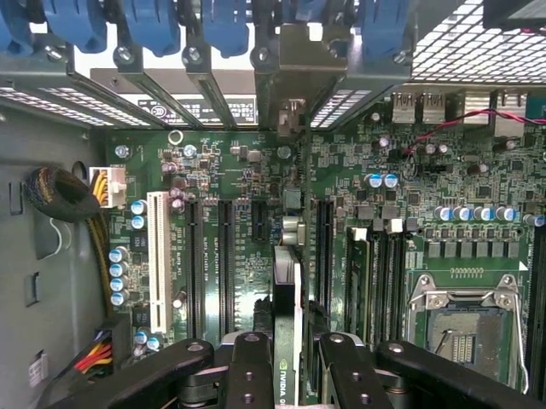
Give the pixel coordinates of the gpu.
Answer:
(285, 340)

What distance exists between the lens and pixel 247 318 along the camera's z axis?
216 millimetres

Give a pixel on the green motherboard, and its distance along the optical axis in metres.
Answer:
(247,171), 0.210 metres

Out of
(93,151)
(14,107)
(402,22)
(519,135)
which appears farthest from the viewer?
(93,151)

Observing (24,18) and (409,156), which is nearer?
(24,18)

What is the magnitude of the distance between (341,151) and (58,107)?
15.1cm

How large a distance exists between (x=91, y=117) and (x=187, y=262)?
0.324ft

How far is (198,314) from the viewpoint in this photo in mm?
214

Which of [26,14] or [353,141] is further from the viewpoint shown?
[353,141]

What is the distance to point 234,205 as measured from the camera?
21.1 cm

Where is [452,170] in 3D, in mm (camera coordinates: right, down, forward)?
(113, -24, 210)

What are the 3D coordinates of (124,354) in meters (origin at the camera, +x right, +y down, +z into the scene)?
(-0.090, 0.089, 0.203)

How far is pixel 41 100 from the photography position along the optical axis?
0.13 m

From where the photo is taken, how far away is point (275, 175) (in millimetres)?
211

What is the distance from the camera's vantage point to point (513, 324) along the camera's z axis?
0.22 metres

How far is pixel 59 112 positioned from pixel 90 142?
1.91 inches

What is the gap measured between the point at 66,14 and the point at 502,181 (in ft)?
0.79

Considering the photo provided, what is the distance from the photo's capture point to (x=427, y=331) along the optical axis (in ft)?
0.72

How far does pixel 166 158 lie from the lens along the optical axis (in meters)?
0.21
